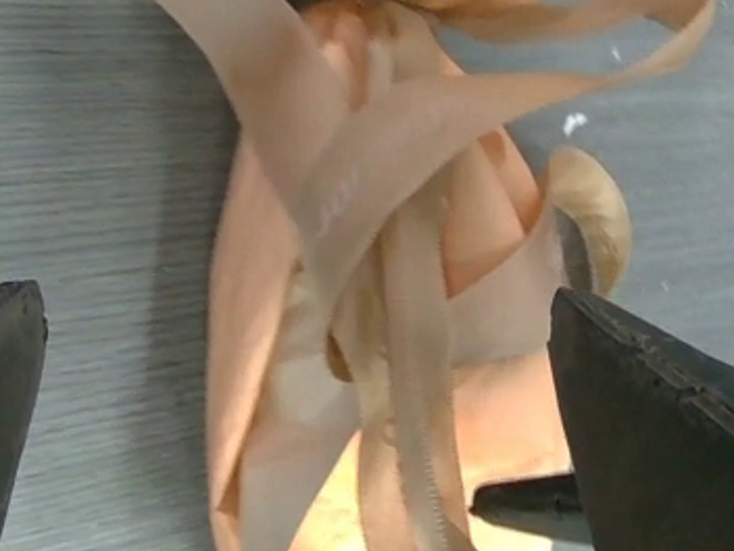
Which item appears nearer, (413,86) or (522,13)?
(413,86)

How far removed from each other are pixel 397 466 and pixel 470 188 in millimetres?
60

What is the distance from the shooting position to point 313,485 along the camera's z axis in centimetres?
20.0

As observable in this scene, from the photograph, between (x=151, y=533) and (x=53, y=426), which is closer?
(x=53, y=426)

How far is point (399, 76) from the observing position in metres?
0.189

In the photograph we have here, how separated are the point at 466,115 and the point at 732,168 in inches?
8.72

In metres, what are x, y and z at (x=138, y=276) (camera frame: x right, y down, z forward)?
(-0.060, 0.000, 0.231)

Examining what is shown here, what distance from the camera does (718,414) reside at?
0.093 metres

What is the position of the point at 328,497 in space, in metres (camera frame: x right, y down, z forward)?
(-0.009, 0.050, 0.211)

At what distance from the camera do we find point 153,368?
0.244 meters

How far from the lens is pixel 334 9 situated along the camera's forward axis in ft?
0.622

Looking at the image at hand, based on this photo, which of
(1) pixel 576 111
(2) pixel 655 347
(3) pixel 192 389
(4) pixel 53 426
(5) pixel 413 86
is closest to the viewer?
(2) pixel 655 347

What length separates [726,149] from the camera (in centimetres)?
35.3

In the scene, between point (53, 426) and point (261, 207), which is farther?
point (53, 426)

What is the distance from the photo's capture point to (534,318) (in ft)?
0.673

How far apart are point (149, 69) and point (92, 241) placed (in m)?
0.045

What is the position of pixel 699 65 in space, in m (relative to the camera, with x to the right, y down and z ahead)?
(0.120, -0.076, 0.328)

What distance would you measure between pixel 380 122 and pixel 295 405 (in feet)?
0.219

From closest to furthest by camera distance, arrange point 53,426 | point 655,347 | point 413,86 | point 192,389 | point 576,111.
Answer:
point 655,347
point 413,86
point 53,426
point 192,389
point 576,111

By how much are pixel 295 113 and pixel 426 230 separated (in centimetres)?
3.6

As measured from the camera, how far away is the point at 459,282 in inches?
7.64

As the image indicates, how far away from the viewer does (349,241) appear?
0.179m
